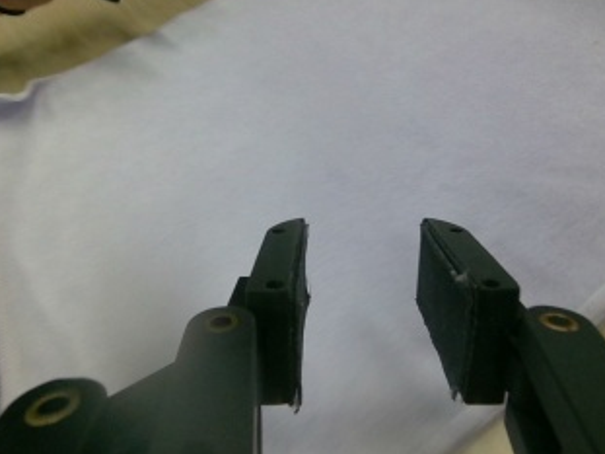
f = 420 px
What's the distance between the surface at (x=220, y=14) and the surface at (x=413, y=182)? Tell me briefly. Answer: They're about 0.253 m apart.
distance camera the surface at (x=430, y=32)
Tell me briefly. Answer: About 0.266 m.
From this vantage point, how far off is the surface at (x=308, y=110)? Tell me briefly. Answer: 0.255 m, roughly.
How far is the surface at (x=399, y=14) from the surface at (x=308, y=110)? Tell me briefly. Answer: 0.104 m or so.
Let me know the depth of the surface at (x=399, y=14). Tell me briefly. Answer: Its depth is about 0.287 m.
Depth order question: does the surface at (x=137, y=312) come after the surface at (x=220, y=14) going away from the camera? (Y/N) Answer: N
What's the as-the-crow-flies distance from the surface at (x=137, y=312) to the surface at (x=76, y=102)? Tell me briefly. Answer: Roughly 0.210 m.
